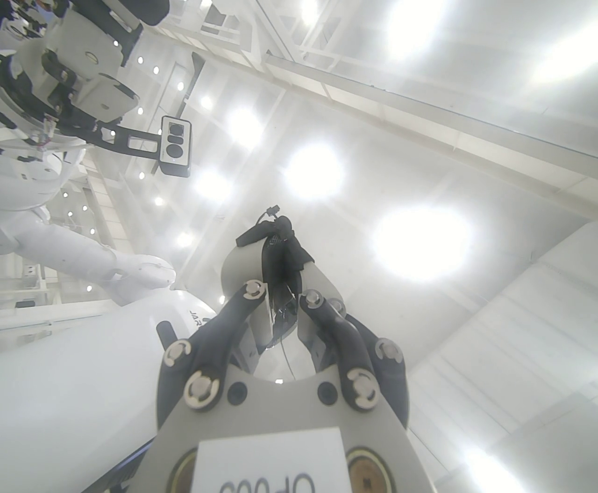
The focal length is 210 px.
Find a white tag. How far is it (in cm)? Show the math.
Location: (308, 461)
Edges: (196, 460), (345, 460)
Apparent size = 345 - 196 = 149 px
Actual size ≈ 3.6 cm
Depth = focal length · actual size / apparent size = 210 · 3.6 / 149 = 5.1 cm
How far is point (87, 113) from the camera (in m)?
0.177
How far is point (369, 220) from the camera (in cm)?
408.4
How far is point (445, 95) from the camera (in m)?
3.074
